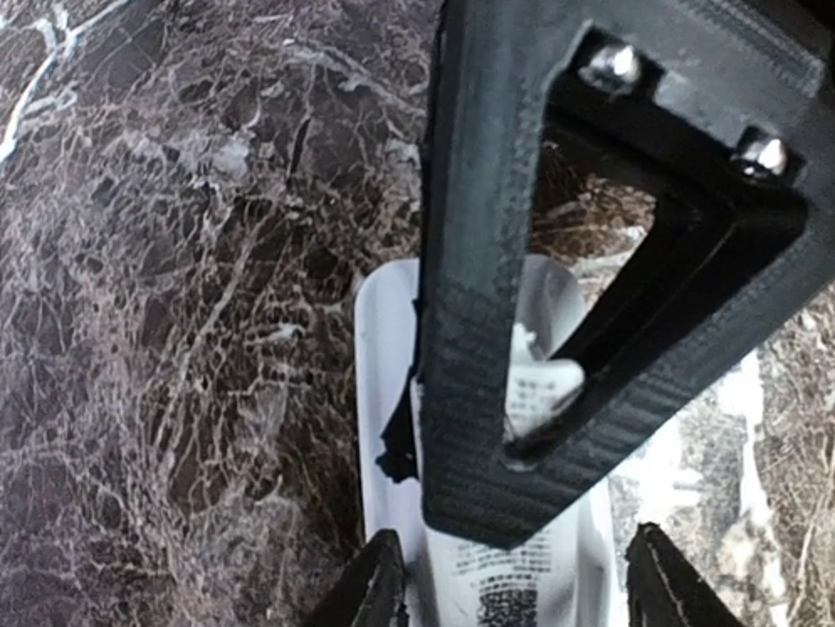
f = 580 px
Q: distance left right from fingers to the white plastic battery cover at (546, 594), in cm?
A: right 0.4 cm
